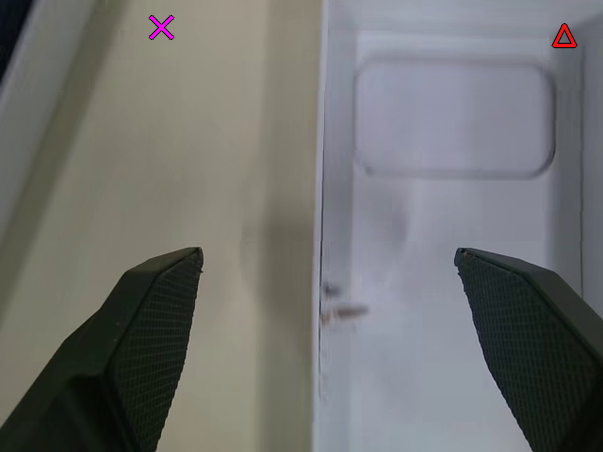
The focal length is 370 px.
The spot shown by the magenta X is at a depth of 13.4 cm.
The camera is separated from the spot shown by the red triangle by 13.8 cm.
